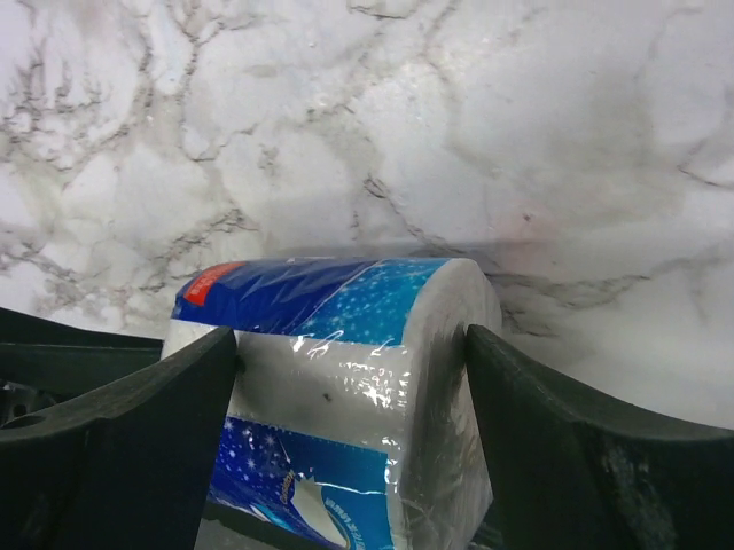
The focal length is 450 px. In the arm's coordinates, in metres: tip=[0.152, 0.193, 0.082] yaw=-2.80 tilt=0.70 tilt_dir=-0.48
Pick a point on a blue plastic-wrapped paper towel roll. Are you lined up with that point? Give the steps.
Blue plastic-wrapped paper towel roll: pixel (350, 447)
Where the gripper would land if lowered straight down: (351, 336)
Gap right in the image ≈ 0.017 m
Gap up in the image ≈ -0.016 m
Image right, in the arm's axes = (cos(yaw), sin(yaw)) = (cos(-2.80), sin(-2.80)) = (-0.942, -0.335)
Image up, in the arm's axes = (-sin(yaw), cos(yaw)) = (0.335, -0.942)
Move = gap right · image right + gap up · image up = 0.017 · (-0.942, -0.335) + (-0.016) · (0.335, -0.942) = (-0.021, 0.009) m
Goal = tip + move = (0.152, 0.193) + (-0.021, 0.009) = (0.131, 0.202) m
Distance to move = √((-0.021)² + 0.009²) = 0.023 m
Lined up (within 0.02 m)? 0.023 ≥ 0.02, so no
